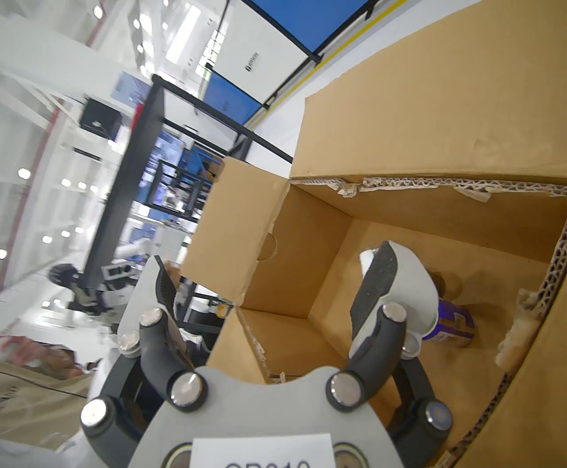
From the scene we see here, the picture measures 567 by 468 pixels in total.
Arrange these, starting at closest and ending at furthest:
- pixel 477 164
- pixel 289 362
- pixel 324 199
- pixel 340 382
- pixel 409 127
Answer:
pixel 340 382, pixel 477 164, pixel 409 127, pixel 289 362, pixel 324 199

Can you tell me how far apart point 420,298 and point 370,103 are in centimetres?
19.1

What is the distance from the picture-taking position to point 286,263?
0.373 meters

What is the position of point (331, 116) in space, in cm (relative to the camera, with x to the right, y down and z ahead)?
(6.2, -13.3, 25.6)

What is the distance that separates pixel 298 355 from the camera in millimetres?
290

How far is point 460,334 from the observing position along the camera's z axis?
0.191 metres

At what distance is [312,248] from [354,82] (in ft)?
0.825

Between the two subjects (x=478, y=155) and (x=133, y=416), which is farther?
(x=478, y=155)

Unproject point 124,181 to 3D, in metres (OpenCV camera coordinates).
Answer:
(-0.490, -0.144, 0.664)

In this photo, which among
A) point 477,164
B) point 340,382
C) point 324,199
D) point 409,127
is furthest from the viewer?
point 324,199

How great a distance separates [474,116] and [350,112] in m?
0.128

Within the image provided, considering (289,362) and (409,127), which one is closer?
(409,127)

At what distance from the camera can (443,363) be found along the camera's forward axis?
214 mm

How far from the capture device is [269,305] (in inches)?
14.93

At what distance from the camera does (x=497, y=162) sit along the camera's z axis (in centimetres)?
10.4

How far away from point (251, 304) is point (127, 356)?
0.309 meters

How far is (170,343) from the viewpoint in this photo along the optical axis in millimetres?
70

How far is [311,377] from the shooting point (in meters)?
0.060

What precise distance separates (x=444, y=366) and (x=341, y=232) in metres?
0.236

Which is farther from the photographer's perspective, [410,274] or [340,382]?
[410,274]

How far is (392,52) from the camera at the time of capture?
18.2 centimetres

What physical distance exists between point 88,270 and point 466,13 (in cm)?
90.0

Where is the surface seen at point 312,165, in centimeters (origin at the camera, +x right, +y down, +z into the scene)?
(4.3, -8.0, 27.8)
